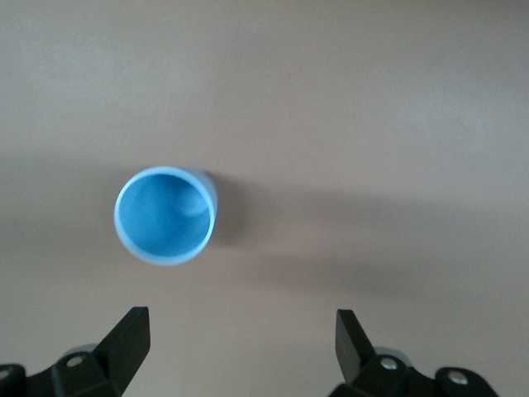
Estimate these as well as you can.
Q: For alignment with the light-blue cup, is a left correction of the hand required? Write 1 for yes and 0 for no.
A: 1
Q: how far forward must the claw go to be level with the light-blue cup
Measure in millimetres. A rough figure will do. Digits only.
A: 187
